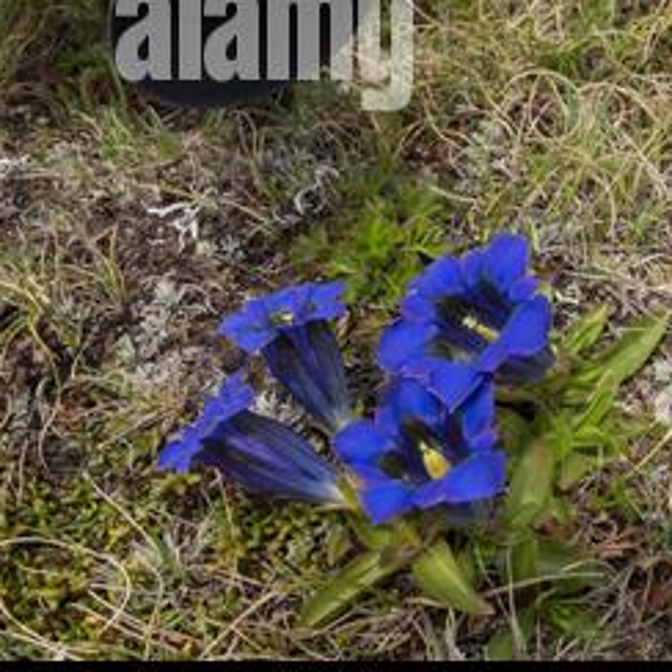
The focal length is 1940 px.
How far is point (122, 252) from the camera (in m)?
0.69
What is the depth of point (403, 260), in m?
0.65
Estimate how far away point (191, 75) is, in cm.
66.5
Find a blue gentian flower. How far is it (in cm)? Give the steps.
Position in the image: (252, 450)
Endpoints: (191, 425), (340, 491)
Span in the image = √((340 - 191)² + (491 - 425)²) = 163 px
True span ≈ 4.8 cm
Depth = focal length · true span / span in the image = 1940 · 4.8 / 163 = 57.1 cm
